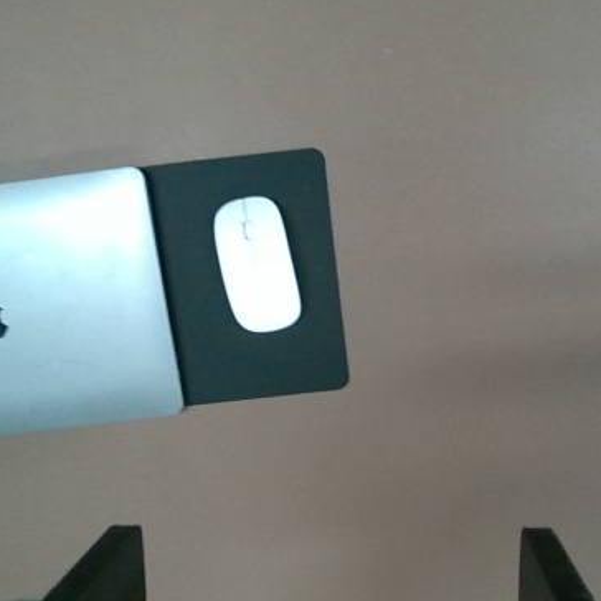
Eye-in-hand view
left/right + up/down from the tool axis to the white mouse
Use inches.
3.3 inches to the left, 2.6 inches up

